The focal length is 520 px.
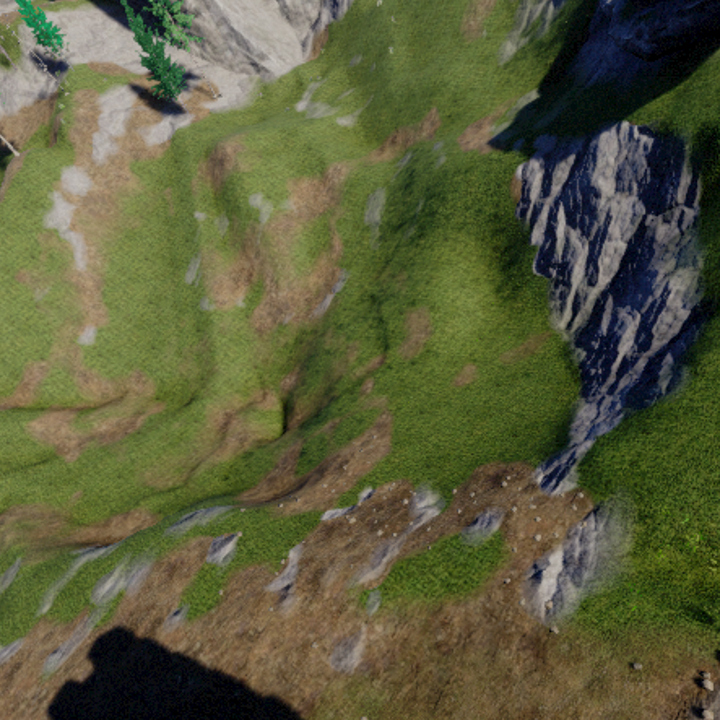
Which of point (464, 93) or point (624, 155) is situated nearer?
point (624, 155)

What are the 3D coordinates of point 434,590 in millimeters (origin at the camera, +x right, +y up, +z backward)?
(2856, -8771, -18673)

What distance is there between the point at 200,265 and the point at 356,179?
55.4 ft

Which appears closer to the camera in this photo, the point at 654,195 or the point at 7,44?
the point at 654,195

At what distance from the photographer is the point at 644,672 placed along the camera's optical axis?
1292 centimetres

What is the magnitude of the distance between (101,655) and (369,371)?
21898 millimetres

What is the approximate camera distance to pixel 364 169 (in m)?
50.3

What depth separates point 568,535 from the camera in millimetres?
17913

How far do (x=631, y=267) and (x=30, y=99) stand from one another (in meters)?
70.4

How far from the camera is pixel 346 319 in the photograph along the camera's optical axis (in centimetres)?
4207

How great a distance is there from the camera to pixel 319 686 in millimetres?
17903

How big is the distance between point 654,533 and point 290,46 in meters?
70.3

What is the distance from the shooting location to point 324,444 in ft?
109

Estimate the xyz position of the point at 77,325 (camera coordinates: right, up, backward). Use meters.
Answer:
(-26.42, 2.82, -52.84)

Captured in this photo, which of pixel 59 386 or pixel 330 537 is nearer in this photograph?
pixel 330 537

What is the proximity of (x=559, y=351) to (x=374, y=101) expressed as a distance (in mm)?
38493

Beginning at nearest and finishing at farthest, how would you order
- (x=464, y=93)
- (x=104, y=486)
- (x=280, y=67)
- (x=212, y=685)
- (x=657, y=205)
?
(x=212, y=685) < (x=657, y=205) < (x=104, y=486) < (x=464, y=93) < (x=280, y=67)

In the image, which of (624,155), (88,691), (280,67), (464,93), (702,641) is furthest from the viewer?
(280,67)

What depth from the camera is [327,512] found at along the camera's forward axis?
26.2m

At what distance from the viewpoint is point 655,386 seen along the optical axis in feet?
66.7

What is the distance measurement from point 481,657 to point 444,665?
136 cm

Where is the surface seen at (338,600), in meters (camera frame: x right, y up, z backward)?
(-0.81, -9.80, -20.33)

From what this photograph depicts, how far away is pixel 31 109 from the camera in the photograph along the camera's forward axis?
67.4 m
